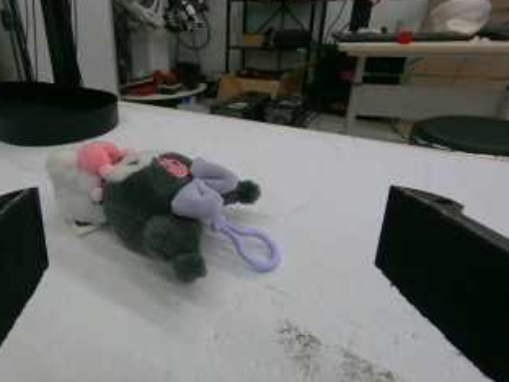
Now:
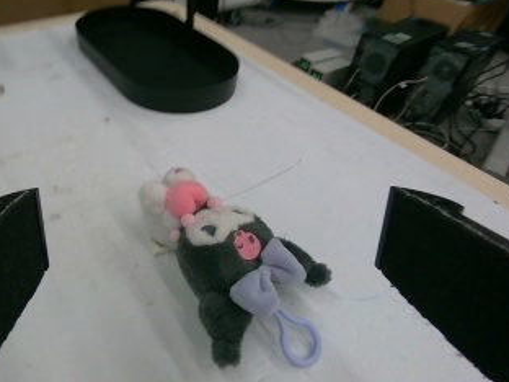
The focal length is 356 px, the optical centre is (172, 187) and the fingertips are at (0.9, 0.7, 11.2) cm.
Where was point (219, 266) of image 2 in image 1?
[153, 187]
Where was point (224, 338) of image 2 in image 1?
[181, 250]
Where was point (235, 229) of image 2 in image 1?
[157, 157]
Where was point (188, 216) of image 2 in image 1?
[106, 166]
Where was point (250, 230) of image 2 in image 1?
[172, 157]
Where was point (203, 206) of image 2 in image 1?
[118, 160]
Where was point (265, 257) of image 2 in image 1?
[194, 171]
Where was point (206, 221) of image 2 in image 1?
[126, 162]
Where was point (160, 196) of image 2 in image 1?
[71, 159]
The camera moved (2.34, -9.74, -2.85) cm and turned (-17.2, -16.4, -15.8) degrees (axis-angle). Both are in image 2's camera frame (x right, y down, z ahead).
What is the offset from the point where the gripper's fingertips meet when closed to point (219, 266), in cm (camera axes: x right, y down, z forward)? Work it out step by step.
Same point in image 1: (153, 187)
Lens distortion: small
With the camera's turn undone = (153, 187) rotated by (17.2, 16.4, 15.8) degrees = (274, 85)
Disparity in y = 85 − 266 = -181 px
Pixels from centre = 85 − 187 = -102 px
Depth = (focal length × move down − pixels from centre × move ahead) / disparity = (356 × (-9.74) − (-102) × (-2.85)) / (-181) = (-3467.44 − 290.7) / (-181) = -3758.14 / (-181) = 20.8 cm
Right of the camera = (x − centre x) × depth / focal length = (219 − 172) × 20.8 / 356 = 2.7 cm
Down from the camera = (y − centre y) × depth / focal length = (266 − 187) × 20.8 / 356 = 4.6 cm
Offset = (right, down, depth) − fingertips = (2.7, 4.6, 20.8) − (0.9, 0.7, 11.2) = (1.8, 3.9, 9.6) cm
Between the fingers? no
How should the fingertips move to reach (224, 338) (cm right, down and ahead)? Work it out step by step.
Same point in image 1: (181, 250)
Lens distortion: small
With the camera's turn undone = (181, 250) rotated by (17.2, 16.4, 15.8) degrees = (282, 158)
Disparity in y = 158 − 338 = -180 px
Pixels from centre = 158 − 187 = -29 px
Depth = (focal length × move down − pixels from centre × move ahead) / disparity = (356 × (-9.74) − (-29) × (-2.85)) / (-180) = (-3467.44 − 82.65) / (-180) = -3550.09 / (-180) = 19.7 cm
Right of the camera = (x − centre x) × depth / focal length = (224 − 172) × 19.7 / 356 = 2.9 cm
Down from the camera = (y − centre y) × depth / focal length = (338 − 187) × 19.7 / 356 = 8.4 cm
Offset = (right, down, depth) − fingertips = (2.9, 8.4, 19.7) − (0.9, 0.7, 11.2) = (2.0, 7.7, 8.5) cm
Between the fingers? no
